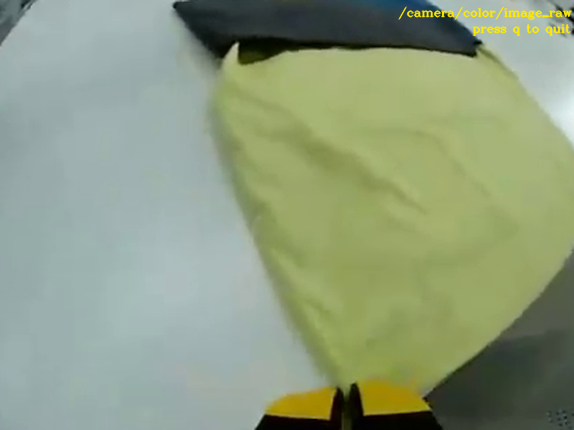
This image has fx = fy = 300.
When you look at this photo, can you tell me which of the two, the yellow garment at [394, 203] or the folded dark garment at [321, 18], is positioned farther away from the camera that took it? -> The folded dark garment
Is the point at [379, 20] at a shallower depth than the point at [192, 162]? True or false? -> False
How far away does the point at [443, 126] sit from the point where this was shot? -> Around 19.2 cm
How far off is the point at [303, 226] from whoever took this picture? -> Around 14.4 cm
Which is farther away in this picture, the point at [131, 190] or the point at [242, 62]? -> The point at [242, 62]
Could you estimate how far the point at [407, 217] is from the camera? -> Around 15.2 cm
